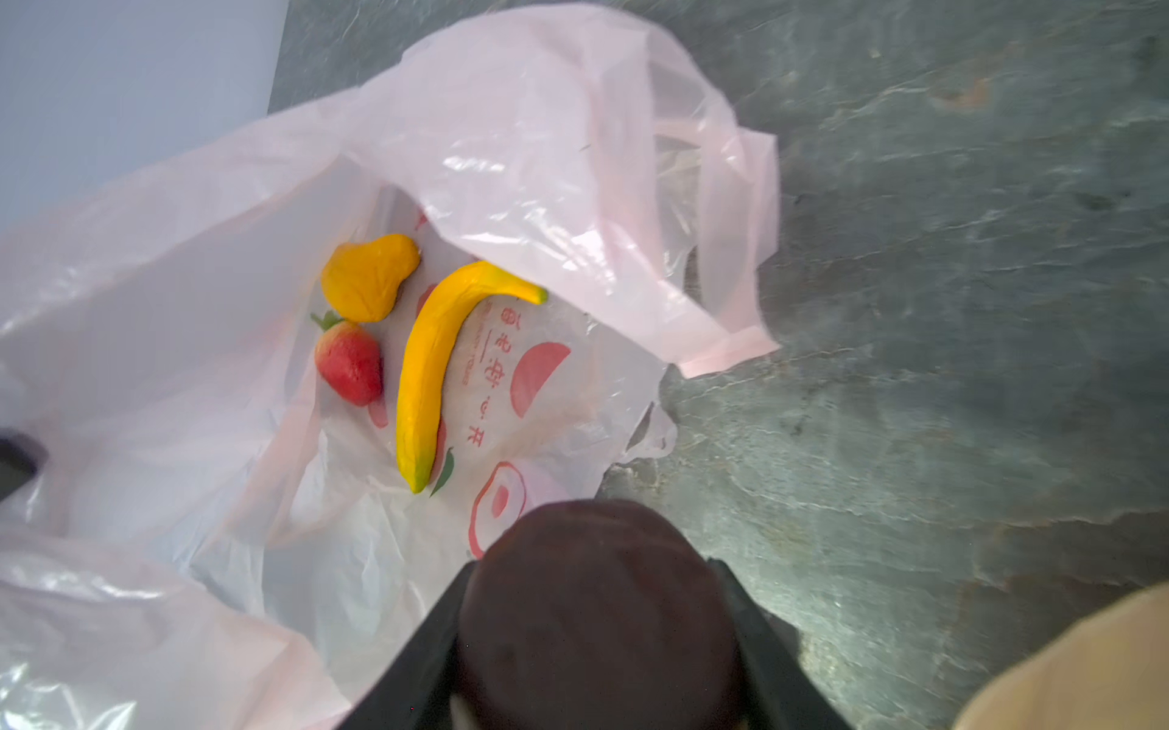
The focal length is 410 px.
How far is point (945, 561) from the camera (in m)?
0.176
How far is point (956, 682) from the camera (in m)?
0.171
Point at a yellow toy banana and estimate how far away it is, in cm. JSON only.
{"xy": [430, 367], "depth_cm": 32.5}
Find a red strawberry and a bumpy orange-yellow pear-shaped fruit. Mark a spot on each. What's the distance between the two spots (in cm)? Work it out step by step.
Red strawberry: pixel (351, 370), depth ≈ 36.0 cm
Bumpy orange-yellow pear-shaped fruit: pixel (367, 274), depth ≈ 35.0 cm
Offset across the image ≈ 7.9 cm
Depth offset = 36.0 - 35.0 = 1.0 cm
Straight-line distance = sqrt(offset across the image^2 + depth offset^2) = sqrt(7.9^2 + 1.0^2) = 8.0 cm
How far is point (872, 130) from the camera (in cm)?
20.0
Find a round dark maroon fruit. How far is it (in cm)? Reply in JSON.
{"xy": [594, 619], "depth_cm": 6.8}
